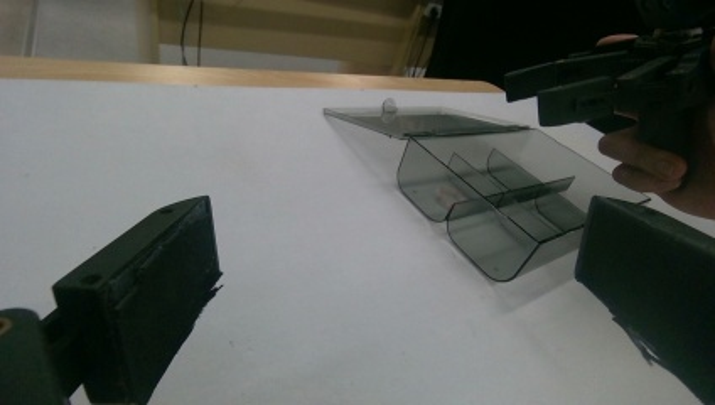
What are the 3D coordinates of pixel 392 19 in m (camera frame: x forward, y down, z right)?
(1.670, -0.839, 0.157)

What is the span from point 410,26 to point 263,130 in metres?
1.64

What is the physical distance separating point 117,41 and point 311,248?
91.73 inches

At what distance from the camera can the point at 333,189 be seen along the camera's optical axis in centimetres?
27.5

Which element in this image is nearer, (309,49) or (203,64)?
(203,64)

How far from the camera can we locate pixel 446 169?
255mm

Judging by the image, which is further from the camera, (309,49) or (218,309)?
(309,49)

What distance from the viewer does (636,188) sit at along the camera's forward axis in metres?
0.28

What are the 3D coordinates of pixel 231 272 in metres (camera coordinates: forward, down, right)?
(0.192, 0.037, -0.066)

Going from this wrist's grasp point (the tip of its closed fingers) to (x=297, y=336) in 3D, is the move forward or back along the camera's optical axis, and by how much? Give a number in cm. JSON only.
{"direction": "forward", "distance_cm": 6.1}

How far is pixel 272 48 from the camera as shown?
1.52 metres

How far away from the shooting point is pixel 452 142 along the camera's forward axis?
0.32 metres

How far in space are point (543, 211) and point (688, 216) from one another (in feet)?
0.76

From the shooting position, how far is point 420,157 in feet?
0.89

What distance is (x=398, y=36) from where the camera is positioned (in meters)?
1.74

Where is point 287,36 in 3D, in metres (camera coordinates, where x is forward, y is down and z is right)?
(1.511, -0.689, -0.291)

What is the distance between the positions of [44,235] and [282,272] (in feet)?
0.39

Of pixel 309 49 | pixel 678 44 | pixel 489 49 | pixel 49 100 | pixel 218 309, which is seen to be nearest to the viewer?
pixel 218 309

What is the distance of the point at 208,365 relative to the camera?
151mm

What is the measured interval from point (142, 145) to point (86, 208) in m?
0.07

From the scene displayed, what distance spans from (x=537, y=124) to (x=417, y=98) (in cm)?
20.3

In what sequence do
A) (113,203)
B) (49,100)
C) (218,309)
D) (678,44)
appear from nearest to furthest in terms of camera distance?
(218,309) < (113,203) < (678,44) < (49,100)

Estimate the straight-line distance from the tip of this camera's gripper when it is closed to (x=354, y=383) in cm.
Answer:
9.3

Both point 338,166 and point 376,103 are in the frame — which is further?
point 376,103

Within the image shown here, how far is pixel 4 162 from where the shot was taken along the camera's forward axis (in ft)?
0.69

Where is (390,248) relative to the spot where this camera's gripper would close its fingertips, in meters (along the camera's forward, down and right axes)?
(0.128, 0.028, 0.011)

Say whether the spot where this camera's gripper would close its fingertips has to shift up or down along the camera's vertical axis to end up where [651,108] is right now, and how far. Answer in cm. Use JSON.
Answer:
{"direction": "up", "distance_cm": 6.3}
